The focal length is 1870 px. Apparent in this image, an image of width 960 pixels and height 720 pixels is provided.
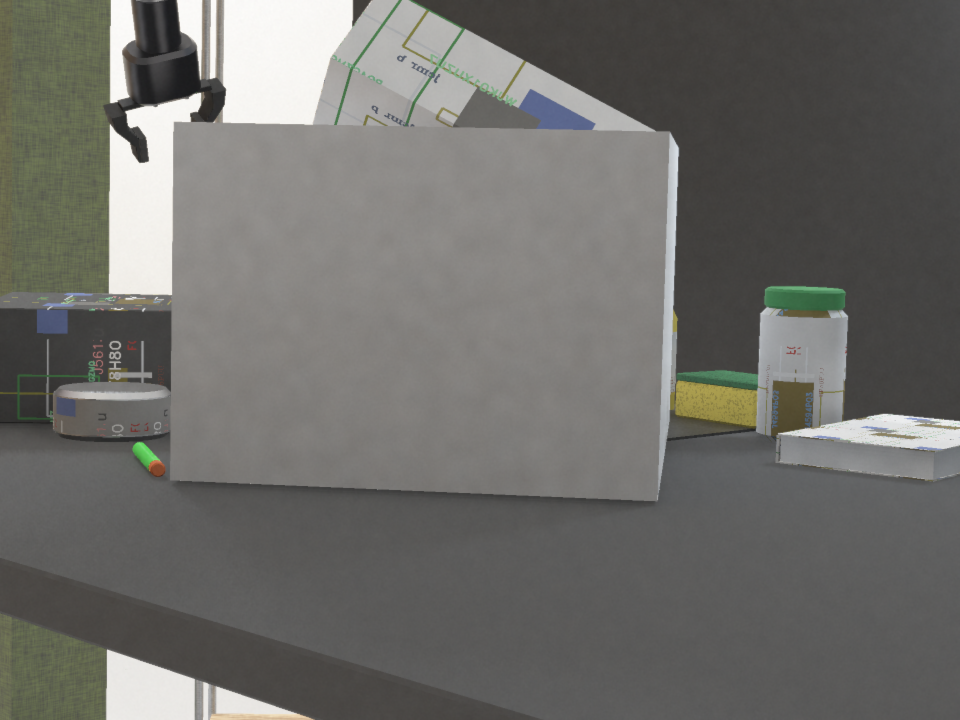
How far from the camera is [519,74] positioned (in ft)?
3.838

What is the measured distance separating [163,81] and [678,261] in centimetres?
57.1

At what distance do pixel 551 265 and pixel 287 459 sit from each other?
0.201m

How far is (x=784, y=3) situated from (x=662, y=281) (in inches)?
33.90

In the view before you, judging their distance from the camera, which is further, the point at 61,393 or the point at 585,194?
the point at 61,393

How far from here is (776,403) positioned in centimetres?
140.5

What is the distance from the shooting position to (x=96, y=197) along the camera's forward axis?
2.760m

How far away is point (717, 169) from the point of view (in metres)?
1.957

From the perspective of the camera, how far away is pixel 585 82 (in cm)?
208.1

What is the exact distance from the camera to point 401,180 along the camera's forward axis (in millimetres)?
1123

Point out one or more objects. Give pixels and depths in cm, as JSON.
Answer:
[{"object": "can", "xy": [112, 411], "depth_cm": 132.7}, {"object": "pen", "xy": [149, 459], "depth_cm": 119.8}]

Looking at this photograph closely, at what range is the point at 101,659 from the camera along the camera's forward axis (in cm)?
283.3

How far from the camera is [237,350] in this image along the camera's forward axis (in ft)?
3.752

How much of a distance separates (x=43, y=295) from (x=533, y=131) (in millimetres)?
602

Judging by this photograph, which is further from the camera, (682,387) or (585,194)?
(682,387)

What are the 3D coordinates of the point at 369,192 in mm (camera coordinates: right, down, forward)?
(-66, -101, 1126)

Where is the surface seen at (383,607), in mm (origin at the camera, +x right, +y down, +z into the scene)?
(-43, 110, 831)

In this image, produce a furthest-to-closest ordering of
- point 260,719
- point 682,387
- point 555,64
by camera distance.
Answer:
point 260,719, point 555,64, point 682,387
